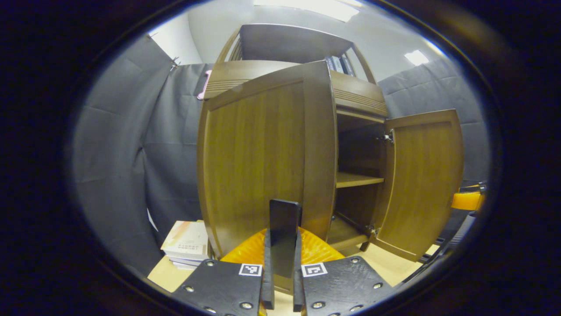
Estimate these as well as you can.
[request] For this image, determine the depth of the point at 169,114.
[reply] Roughly 37.7 cm from the viewpoint.
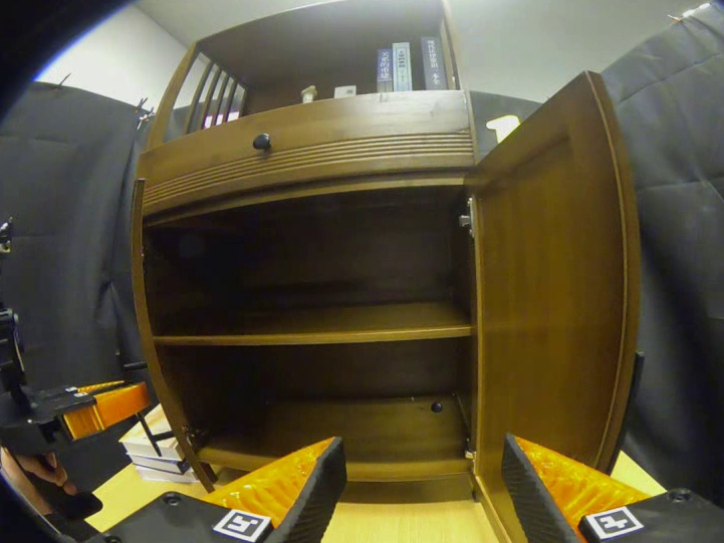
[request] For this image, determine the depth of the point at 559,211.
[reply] Roughly 17.0 cm from the viewpoint.
